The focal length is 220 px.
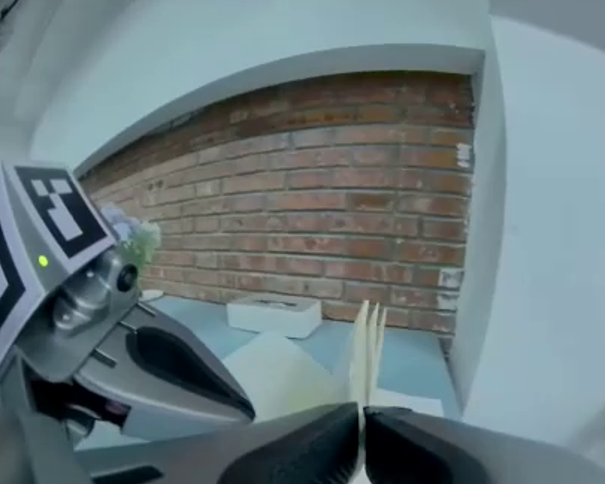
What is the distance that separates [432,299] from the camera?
1.564ft

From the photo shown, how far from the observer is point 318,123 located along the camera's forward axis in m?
0.608

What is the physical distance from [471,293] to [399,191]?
0.293 metres

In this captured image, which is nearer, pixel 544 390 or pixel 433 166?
pixel 544 390

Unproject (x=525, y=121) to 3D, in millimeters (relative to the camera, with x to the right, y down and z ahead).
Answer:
(344, -230, 253)

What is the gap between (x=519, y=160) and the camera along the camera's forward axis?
10.23 inches

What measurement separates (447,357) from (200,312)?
2.382ft

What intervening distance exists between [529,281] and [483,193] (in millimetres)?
208

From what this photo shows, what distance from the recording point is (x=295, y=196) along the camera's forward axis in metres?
0.634

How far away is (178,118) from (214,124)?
0.215 meters

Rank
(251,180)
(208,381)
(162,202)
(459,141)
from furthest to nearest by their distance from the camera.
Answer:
(162,202) → (251,180) → (459,141) → (208,381)

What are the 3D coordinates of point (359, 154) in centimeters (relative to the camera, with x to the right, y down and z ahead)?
(13.5, -22.6, 56.2)

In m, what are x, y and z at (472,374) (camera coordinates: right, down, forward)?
(0.307, 0.234, 0.285)

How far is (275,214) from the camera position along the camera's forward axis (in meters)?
0.659

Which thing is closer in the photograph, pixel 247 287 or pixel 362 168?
pixel 362 168

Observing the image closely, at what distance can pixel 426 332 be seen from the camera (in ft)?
1.555

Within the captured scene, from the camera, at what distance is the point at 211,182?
30.00 inches

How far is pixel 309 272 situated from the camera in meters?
0.614

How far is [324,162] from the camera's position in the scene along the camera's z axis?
599 millimetres

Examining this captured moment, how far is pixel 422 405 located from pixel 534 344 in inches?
9.66

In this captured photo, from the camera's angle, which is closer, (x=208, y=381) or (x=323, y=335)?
(x=208, y=381)

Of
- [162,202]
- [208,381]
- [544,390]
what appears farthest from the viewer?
[162,202]

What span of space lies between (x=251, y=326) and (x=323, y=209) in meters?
0.341
